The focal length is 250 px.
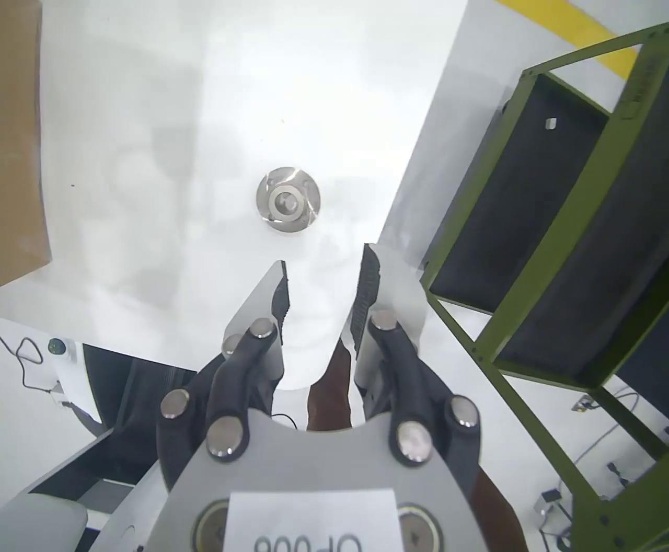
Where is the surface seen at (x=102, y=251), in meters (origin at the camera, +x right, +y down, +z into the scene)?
(-0.225, -0.016, 0.242)

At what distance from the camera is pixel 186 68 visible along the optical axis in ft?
0.593

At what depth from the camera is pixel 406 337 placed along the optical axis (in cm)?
8.0

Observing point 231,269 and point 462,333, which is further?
point 462,333

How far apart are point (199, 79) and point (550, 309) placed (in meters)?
0.704

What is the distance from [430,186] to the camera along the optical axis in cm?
81.3

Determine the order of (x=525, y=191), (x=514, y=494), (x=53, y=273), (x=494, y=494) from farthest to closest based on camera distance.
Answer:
(x=514, y=494) → (x=525, y=191) → (x=494, y=494) → (x=53, y=273)

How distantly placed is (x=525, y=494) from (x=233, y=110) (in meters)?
2.570

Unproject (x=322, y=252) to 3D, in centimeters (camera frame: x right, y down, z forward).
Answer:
(-0.4, -1.4, 24.2)

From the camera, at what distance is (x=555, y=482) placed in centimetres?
150.3

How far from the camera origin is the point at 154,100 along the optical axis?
189 mm

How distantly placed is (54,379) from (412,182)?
1.781m

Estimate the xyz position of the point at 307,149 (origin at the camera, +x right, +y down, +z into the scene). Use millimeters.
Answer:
(-16, -98, 205)

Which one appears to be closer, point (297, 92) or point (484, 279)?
point (297, 92)

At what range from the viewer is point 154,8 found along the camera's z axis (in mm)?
163

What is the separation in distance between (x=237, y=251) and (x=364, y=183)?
13.4 centimetres

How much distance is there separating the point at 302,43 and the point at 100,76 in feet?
0.534

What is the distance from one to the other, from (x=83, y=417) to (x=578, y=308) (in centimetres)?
137.6

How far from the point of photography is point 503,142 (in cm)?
64.1

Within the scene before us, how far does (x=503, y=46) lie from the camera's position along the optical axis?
661mm

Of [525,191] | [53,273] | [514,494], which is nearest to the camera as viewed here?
[53,273]

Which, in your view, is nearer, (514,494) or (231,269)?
(231,269)

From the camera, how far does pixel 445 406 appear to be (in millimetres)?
66
